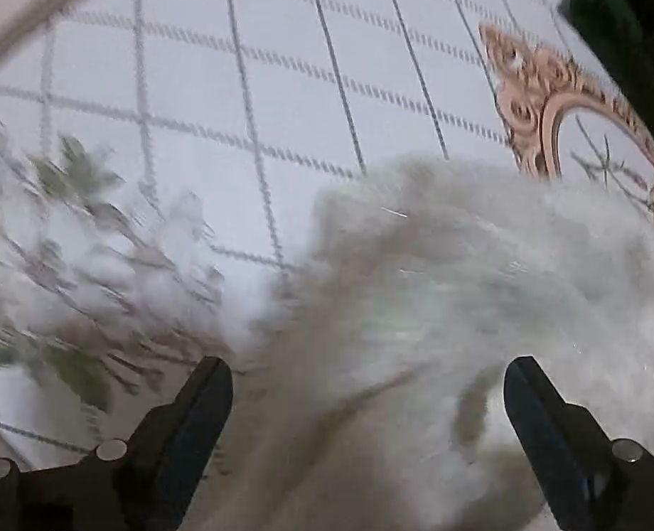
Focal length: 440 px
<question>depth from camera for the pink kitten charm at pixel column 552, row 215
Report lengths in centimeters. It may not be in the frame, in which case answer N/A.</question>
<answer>N/A</answer>
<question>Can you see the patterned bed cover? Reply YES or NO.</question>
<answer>YES.</answer>
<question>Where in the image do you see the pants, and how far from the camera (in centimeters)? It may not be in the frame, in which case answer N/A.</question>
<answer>N/A</answer>
